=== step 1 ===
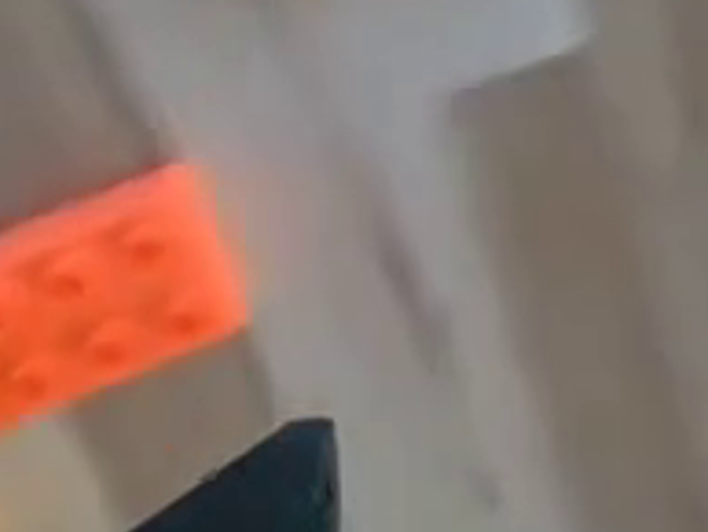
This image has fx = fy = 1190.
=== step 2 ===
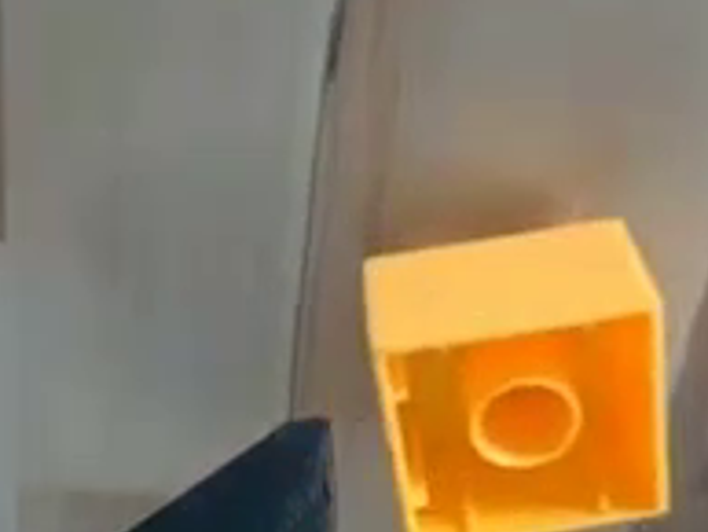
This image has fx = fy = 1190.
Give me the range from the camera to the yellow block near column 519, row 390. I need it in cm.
About 13.8 cm.
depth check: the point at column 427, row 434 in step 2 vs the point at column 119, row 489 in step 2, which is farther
The point at column 119, row 489 in step 2.
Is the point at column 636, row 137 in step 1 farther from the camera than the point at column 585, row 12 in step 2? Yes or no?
Yes.
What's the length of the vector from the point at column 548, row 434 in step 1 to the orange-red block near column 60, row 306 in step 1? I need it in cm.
About 11.6 cm.
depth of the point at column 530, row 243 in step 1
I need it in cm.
About 25.7 cm.
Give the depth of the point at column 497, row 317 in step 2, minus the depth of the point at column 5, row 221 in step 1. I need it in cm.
-11.5 cm.
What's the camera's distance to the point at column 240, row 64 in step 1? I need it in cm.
About 23.6 cm.
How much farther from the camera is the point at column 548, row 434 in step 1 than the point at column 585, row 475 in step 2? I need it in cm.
13.6 cm.
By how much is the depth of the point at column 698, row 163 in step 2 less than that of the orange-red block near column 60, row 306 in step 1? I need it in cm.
8.4 cm.
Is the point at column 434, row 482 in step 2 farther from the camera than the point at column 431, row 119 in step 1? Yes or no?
No.
